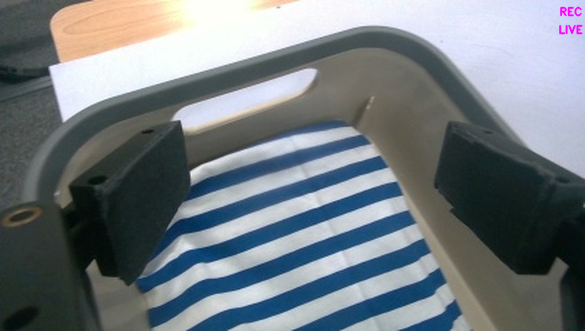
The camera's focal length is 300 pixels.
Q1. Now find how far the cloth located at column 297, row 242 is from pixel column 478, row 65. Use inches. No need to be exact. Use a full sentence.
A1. Pixel column 478, row 65 and the cloth located at column 297, row 242 sit about 10 in from each other.

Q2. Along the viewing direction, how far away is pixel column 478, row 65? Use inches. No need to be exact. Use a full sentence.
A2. Pixel column 478, row 65 is at a depth of 11 in.

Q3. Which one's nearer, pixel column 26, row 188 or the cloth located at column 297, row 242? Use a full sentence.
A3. Comparing how far pixel column 26, row 188 and the cloth located at column 297, row 242 are from the camera, the nearer is pixel column 26, row 188.

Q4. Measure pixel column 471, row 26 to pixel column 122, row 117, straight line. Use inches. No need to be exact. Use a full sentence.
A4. Going straight from pixel column 471, row 26 to pixel column 122, row 117 covers 13 in.

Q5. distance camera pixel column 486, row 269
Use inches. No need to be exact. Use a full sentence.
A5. Seen from the camera, pixel column 486, row 269 lies at a depth of 7 in.

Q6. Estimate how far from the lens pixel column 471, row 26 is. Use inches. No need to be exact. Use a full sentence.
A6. In this image, the depth of pixel column 471, row 26 is roughly 12 in.

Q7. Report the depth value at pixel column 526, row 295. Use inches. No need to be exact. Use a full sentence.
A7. In camera coordinates, pixel column 526, row 295 has a depth of 6 in.

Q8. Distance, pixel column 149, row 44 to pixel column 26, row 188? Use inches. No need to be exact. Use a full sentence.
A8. The distance of pixel column 149, row 44 from pixel column 26, row 188 is about 7 in.

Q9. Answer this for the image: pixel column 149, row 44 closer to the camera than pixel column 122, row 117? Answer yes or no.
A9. no

